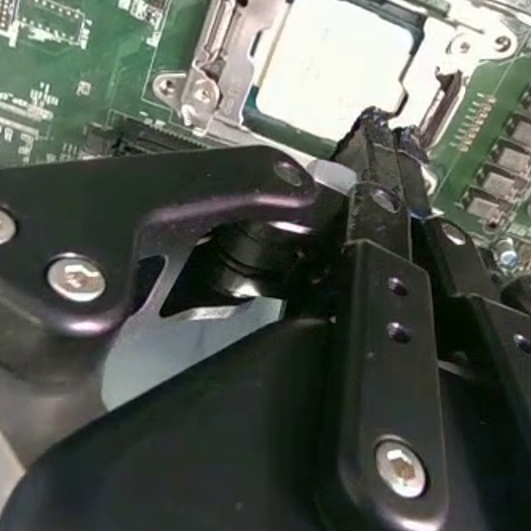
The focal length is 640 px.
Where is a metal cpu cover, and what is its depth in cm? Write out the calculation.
Pixel: (307, 43)
Edges: (207, 17), (482, 61)
Size in pixels = sqrt((482 - 207)^2 + (61 - 17)^2) = 278 px
Physical size: about 8.6 cm
Depth = focal length * physical size / size in pixels = 640 * 8.6 / 278 = 19.8 cm
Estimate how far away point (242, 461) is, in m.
0.06
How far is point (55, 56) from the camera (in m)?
0.20
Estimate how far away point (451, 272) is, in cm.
11.1
